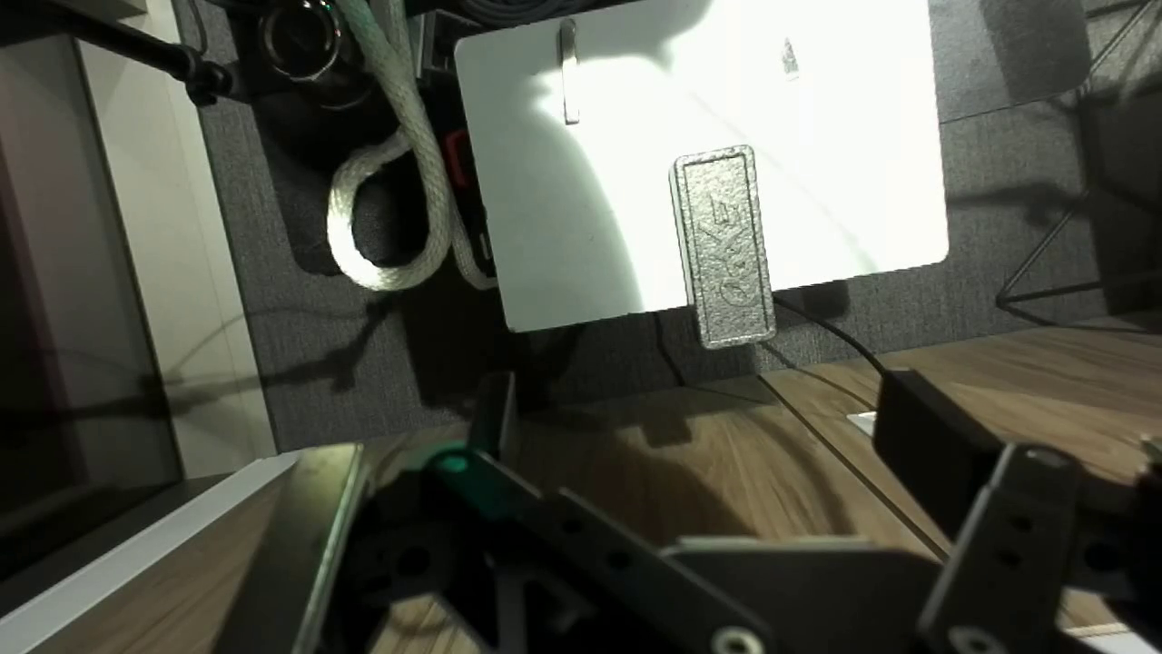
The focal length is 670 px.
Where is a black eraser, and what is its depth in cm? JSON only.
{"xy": [726, 251], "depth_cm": 44.1}
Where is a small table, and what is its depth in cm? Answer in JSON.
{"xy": [562, 218], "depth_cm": 45.0}
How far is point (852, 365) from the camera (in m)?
1.26
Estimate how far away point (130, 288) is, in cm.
135.0
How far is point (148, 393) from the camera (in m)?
1.36
